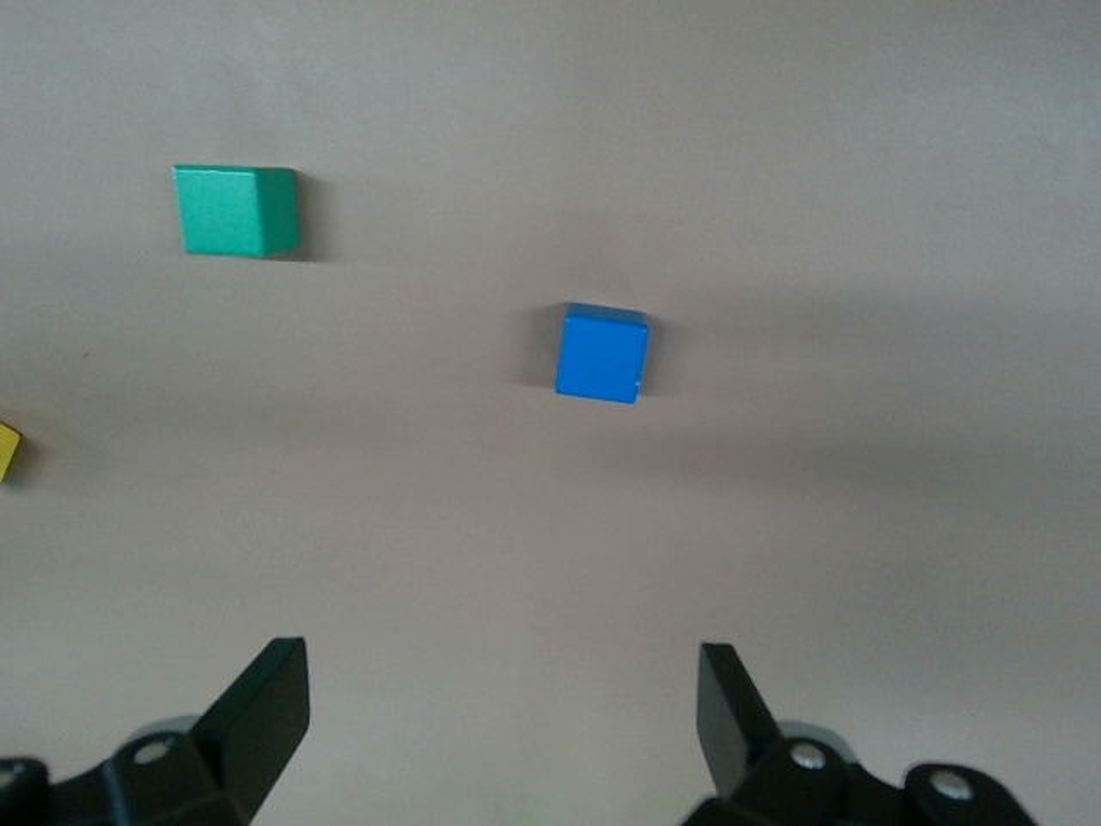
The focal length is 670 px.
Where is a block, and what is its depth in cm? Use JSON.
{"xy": [238, 210], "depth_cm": 37.5}
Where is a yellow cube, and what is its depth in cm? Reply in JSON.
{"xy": [9, 439], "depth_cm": 48.2}
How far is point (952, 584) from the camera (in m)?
0.489
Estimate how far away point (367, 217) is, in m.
0.421
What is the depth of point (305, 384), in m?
0.462
